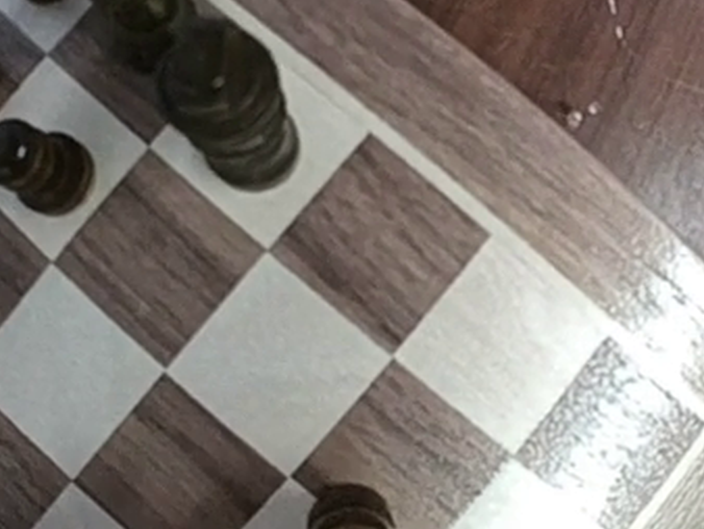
Measure the straight-line distance from the spot at column 688, row 267 to the spot at column 530, row 253. (in cm) A rough figure will do.
Answer:
4 centimeters
What's the camera's distance to the spot at column 186, row 515 (cm)? A rough figure will do.
Answer:
13 centimeters
depth from camera for the spot at column 26, row 263
(in cm) A rough figure will do.
Answer:
13 centimeters
What's the as-the-crow-flies distance from the spot at column 26, row 263 to the spot at column 186, row 515 (cm)? A rough figure will do.
Answer:
6 centimeters
Distance of the spot at column 246, row 411 from the lens (cm)? A rough figure will do.
Answer:
13 centimeters
Could you estimate how far the spot at column 530, row 253 is from the camera (cm)? A rough figure will do.
Answer:
13 centimeters
What is the distance between the camera and the spot at column 688, row 267 (cm)? A rough figure will do.
Answer:
13 centimeters
